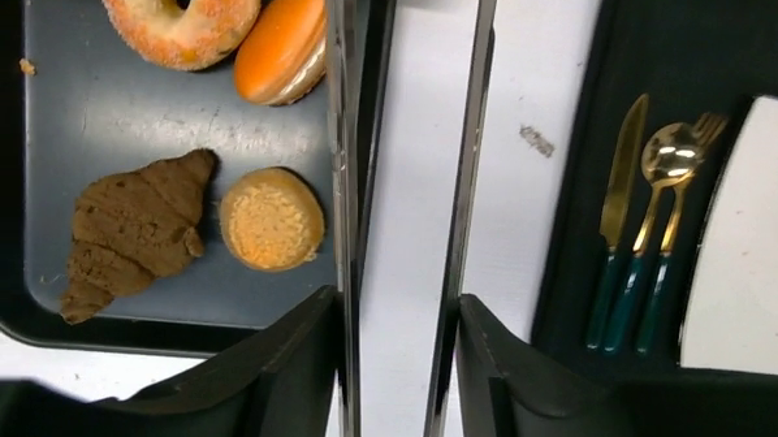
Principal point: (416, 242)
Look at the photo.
Compute the offset of the round tan bun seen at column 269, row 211 from the fingertips (where they meet when closed) in the camera frame, x right, y down, z forward, in centimetres. -8.5, -3.6, 16.8
